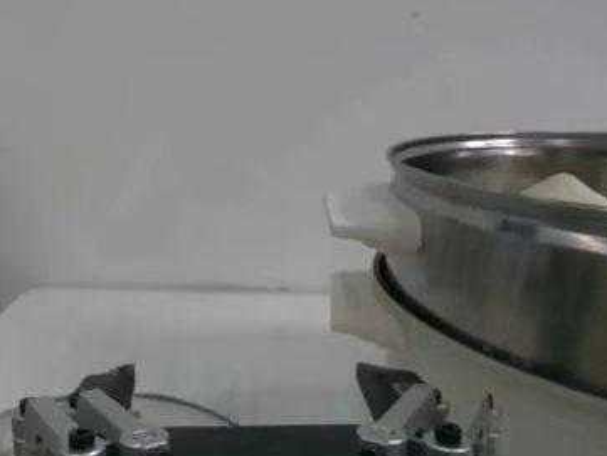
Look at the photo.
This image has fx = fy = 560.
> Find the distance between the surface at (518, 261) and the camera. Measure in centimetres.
~24cm
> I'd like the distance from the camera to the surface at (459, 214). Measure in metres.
~0.27m
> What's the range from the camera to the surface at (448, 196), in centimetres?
~27cm
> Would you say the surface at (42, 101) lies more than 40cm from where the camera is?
yes
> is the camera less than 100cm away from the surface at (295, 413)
yes
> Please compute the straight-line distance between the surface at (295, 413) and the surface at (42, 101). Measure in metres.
~0.46m
